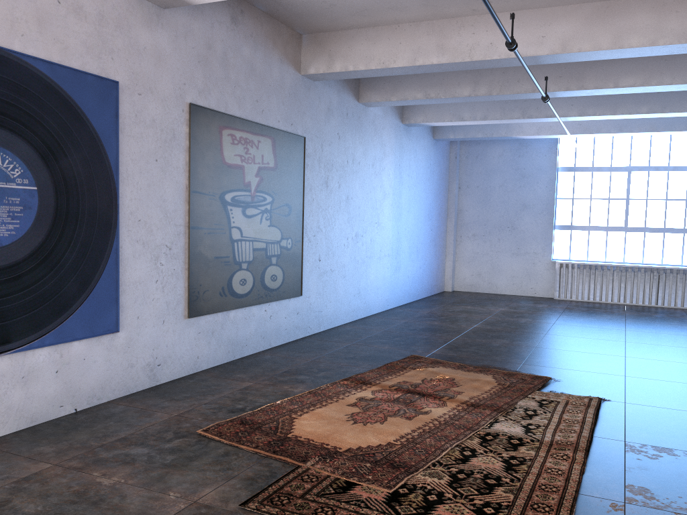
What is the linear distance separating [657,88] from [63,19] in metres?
6.99

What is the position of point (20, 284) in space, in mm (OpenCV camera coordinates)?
(-2495, 102, 4255)

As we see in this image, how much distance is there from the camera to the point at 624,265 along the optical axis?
1285 centimetres

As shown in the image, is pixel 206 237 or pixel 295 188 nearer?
pixel 206 237

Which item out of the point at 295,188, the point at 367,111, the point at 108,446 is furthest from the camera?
the point at 367,111

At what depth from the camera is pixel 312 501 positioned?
10.9 feet

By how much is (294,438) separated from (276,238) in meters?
3.52

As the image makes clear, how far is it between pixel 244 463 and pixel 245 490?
392 millimetres

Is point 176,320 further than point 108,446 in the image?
Yes

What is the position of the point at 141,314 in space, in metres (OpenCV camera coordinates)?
(-2.05, 0.40, 5.37)

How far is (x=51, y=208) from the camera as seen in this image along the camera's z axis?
445 centimetres

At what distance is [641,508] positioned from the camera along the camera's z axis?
134 inches

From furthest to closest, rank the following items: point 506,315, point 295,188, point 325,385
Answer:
1. point 506,315
2. point 295,188
3. point 325,385

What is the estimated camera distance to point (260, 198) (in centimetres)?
697

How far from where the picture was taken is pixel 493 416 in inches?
192

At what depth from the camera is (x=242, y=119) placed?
6556mm

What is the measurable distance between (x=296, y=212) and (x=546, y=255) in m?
7.82

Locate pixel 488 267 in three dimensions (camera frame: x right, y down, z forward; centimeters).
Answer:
(286, -6, 1426)

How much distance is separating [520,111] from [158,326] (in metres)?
7.37

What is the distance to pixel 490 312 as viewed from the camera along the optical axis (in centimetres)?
1101

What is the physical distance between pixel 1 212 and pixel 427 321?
22.3 feet

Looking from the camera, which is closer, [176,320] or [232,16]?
[176,320]

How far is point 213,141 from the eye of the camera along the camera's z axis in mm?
6117
